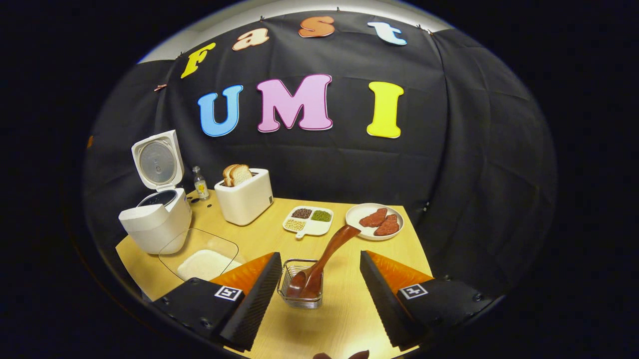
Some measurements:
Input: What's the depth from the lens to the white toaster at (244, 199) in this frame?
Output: That's 19.1 inches.
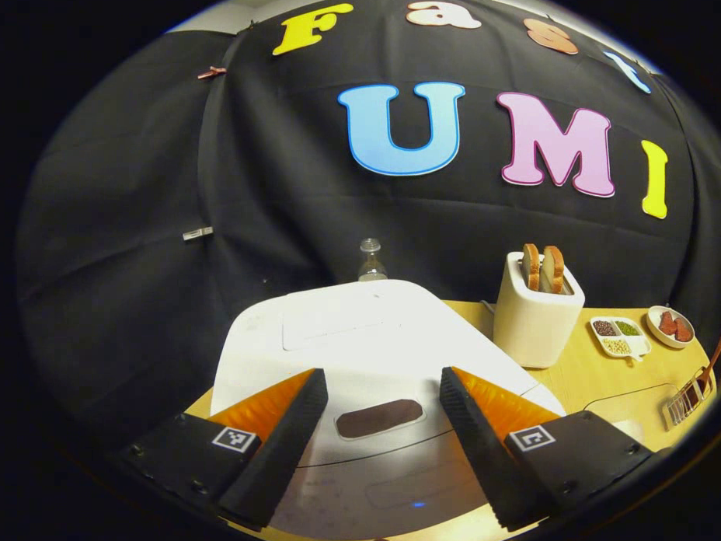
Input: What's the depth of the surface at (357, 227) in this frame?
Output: That's 25.1 inches.
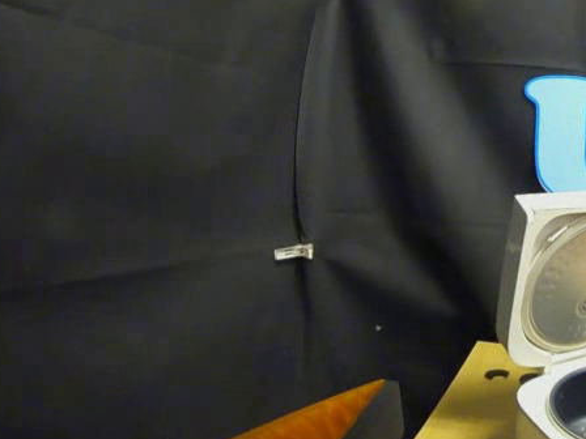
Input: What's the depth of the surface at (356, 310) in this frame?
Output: That's 37.8 inches.
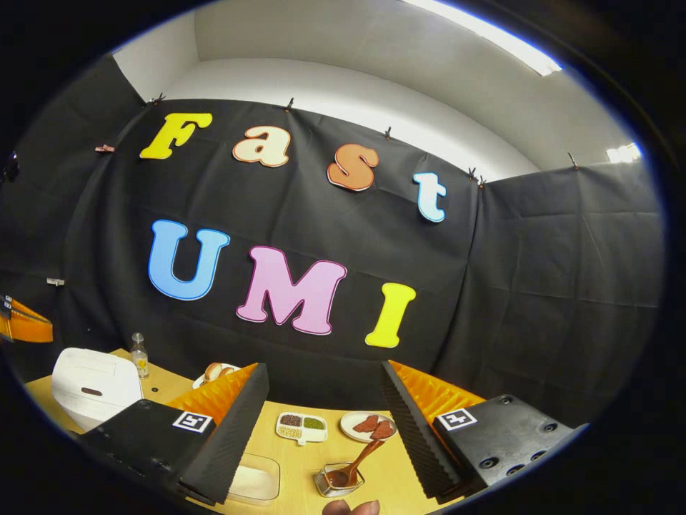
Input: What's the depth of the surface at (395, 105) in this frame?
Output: That's 42.5 inches.
